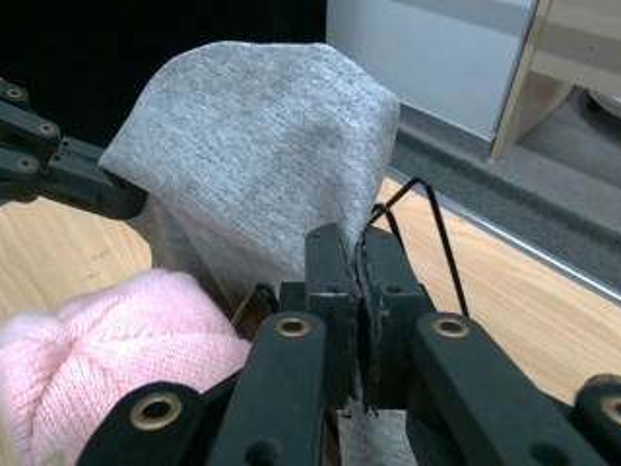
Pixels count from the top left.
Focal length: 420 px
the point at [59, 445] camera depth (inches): 4
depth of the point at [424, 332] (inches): 3
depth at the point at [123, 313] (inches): 5
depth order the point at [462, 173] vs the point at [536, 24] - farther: point at [462, 173]
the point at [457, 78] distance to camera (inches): 53
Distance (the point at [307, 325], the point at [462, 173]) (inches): 56
